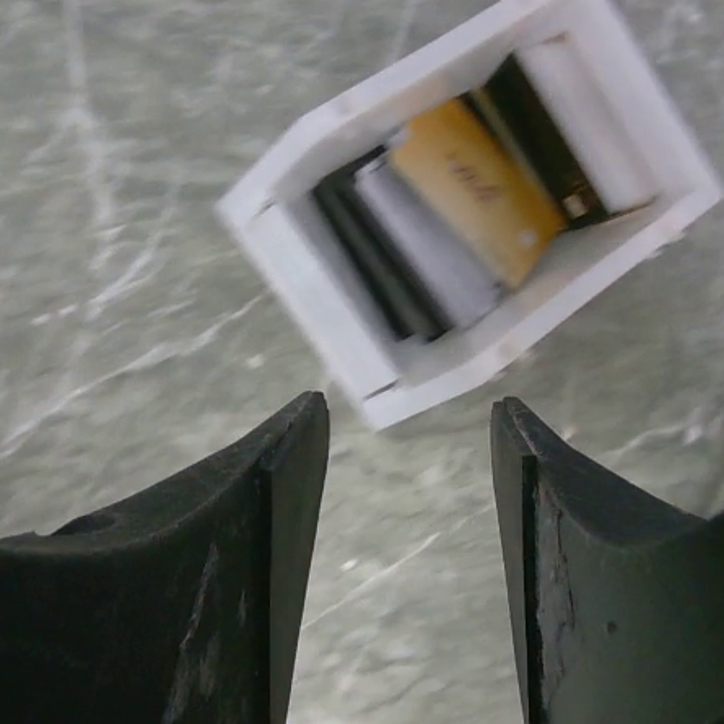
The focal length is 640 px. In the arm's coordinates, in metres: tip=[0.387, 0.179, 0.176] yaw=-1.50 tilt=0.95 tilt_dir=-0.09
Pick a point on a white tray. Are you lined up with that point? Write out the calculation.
White tray: at (391, 378)
Going straight down, the gripper lands at: (360, 381)
Gap right in the picture ≈ 0.012 m
Gap up in the picture ≈ 0.001 m
Picture right, in the arm's axes = (cos(yaw), sin(yaw)) = (cos(-1.50), sin(-1.50)) = (0.071, -0.997)
Picture up, in the arm's axes = (-sin(yaw), cos(yaw)) = (0.997, 0.071)
Move = gap right × picture right + gap up × picture up = 0.012 × (0.071, -0.997) + 0.001 × (0.997, 0.071) = (0.002, -0.012) m
New position = tip + move = (0.387, 0.179) + (0.002, -0.012) = (0.389, 0.167) m
Length of the move = √(0.002² + (-0.012)²) = 0.012 m
Lined up (within 0.02 m)? 0.012 < 0.02, so yes
